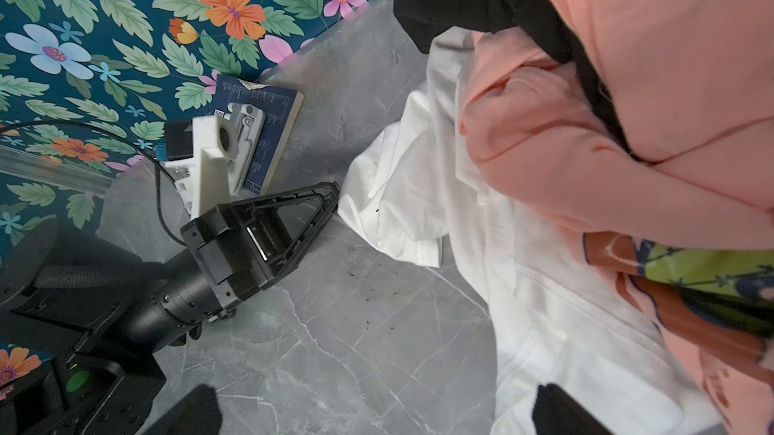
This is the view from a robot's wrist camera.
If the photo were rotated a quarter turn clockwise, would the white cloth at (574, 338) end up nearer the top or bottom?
Bottom.

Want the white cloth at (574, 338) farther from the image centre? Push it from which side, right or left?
Left.

